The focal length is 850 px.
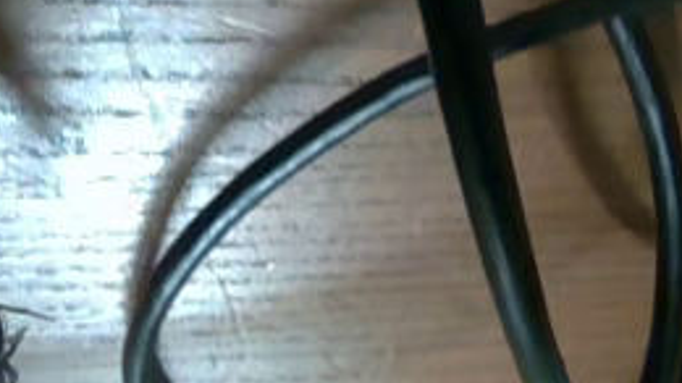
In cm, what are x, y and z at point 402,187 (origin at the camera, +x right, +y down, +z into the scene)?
(1.0, -0.1, 13.2)

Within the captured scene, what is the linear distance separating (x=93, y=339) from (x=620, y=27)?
0.095m

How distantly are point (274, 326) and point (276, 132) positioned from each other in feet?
0.131

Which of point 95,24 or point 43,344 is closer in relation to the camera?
point 95,24

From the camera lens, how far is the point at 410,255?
0.141m

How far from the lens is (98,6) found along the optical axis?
0.342ft

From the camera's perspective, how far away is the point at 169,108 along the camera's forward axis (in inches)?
4.55

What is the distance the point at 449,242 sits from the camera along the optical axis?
141mm

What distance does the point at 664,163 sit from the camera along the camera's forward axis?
124 mm

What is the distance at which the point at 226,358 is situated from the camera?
15.0cm

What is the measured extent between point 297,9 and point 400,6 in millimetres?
14

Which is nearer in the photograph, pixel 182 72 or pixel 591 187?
pixel 182 72

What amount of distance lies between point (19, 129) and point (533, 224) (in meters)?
0.081

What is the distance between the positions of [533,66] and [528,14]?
2.0 cm

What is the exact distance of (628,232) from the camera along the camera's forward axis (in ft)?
0.479

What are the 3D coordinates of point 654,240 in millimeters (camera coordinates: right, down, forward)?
(54, 8, 149)

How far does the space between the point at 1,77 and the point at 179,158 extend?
2.6cm

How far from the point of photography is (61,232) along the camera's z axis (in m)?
0.126

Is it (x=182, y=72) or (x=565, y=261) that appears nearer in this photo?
(x=182, y=72)

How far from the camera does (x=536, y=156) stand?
0.132 meters

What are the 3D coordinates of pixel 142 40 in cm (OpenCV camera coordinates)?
(-2.5, -1.9, 10.8)
